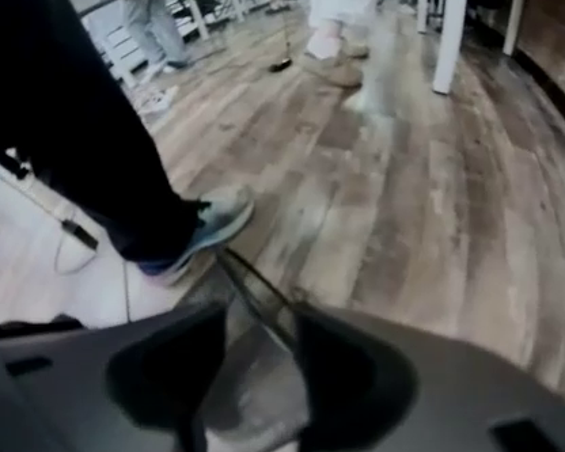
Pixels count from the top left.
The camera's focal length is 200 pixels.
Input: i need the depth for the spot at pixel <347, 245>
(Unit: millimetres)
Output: About 389 millimetres
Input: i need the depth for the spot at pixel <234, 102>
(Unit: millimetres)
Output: About 727 millimetres
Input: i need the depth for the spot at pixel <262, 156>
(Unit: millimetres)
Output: About 537 millimetres
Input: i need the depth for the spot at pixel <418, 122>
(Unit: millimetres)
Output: About 523 millimetres
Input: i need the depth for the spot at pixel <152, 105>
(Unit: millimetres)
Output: About 824 millimetres
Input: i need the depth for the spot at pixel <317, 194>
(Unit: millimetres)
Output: About 453 millimetres
